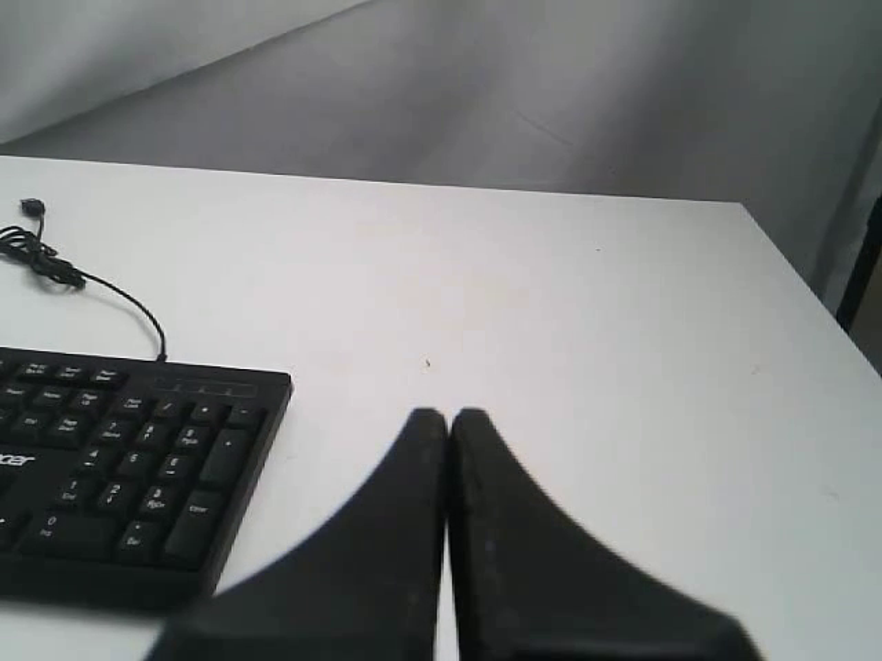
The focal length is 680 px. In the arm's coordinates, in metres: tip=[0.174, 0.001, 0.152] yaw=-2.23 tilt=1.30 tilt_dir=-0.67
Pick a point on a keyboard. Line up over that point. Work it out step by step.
Keyboard: at (117, 467)
Where the gripper would land: below the picture
Error right in the picture ≈ -0.142 m
Error up in the picture ≈ 0.136 m
Picture right, in the arm's axes = (cos(yaw), sin(yaw)) = (cos(-2.23), sin(-2.23)) = (-0.612, -0.790)
Picture up, in the arm's axes = (-sin(yaw), cos(yaw)) = (0.790, -0.612)
Move = error right × picture right + error up × picture up = -0.142 × (-0.612, -0.790) + 0.136 × (0.790, -0.612) = (0.194, 0.029) m
Target = tip + move = (0.174, 0.001) + (0.194, 0.029) = (0.368, 0.030) m
Distance to move = √(0.194² + 0.029²) = 0.196 m
Already lined up (within 0.02 m)? 0.196 ≥ 0.02, so no
